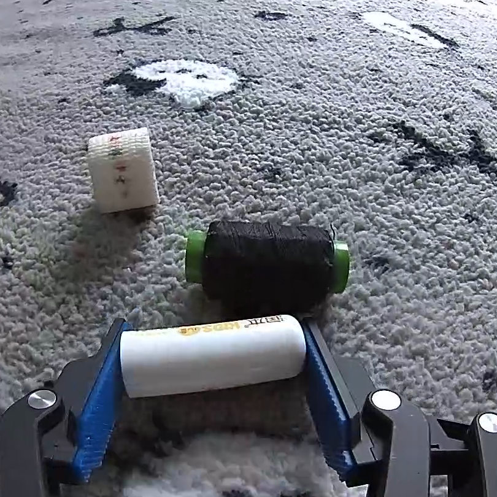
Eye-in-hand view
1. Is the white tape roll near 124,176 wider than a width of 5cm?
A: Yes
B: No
B
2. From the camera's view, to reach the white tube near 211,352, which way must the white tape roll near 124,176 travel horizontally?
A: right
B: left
A
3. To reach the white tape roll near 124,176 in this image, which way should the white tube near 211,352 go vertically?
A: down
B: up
B
